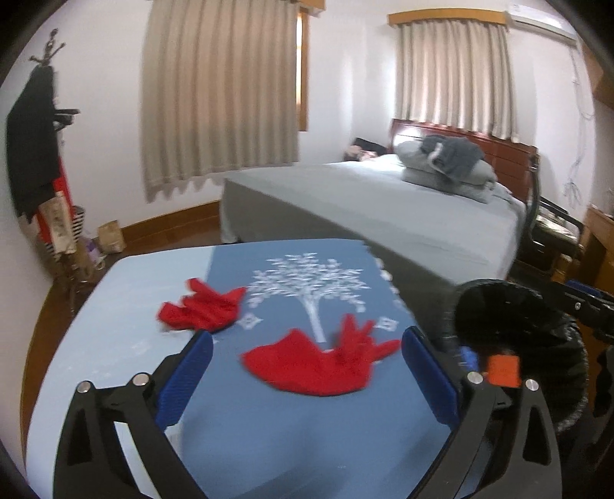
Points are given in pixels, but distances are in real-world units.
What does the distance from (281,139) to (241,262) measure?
2081 millimetres

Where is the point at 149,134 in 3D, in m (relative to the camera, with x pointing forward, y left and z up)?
(1.374, 1.268, 1.021)

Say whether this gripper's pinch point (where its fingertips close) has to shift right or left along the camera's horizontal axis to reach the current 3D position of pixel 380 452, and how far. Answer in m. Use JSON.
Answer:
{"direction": "right", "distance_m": 0.068}

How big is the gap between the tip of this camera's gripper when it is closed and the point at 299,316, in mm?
197

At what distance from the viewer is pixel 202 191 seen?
195.2cm

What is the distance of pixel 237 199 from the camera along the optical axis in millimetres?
1480

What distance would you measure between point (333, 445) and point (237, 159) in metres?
2.199

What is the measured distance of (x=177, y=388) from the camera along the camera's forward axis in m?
0.069

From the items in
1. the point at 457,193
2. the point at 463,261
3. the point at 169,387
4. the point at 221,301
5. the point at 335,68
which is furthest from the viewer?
the point at 335,68

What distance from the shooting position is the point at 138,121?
128.0 cm

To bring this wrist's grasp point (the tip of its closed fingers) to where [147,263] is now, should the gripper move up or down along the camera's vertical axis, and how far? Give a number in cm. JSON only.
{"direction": "up", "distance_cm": 3.1}

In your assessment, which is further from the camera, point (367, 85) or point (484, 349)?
point (367, 85)

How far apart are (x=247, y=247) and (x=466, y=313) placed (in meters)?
0.445

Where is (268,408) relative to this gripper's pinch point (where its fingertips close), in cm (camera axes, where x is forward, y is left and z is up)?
(7.2, 3.9, -11.3)

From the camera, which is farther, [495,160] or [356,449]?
[495,160]

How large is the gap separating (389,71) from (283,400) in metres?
3.364

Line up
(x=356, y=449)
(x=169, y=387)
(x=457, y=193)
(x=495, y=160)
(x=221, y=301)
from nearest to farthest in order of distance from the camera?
(x=169, y=387), (x=356, y=449), (x=221, y=301), (x=457, y=193), (x=495, y=160)

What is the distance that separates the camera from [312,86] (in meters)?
2.118

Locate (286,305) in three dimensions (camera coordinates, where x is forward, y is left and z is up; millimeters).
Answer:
(341, 30, -64)

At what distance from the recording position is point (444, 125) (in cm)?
188.8

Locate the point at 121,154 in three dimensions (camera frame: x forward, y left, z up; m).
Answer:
(1.318, 1.516, 0.875)

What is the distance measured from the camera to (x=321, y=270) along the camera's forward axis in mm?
422

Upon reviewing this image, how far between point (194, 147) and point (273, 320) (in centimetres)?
194.2

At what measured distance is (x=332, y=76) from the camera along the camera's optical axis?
2186 millimetres

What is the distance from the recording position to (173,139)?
4.970ft

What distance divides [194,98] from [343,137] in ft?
6.229

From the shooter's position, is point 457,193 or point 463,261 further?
point 457,193
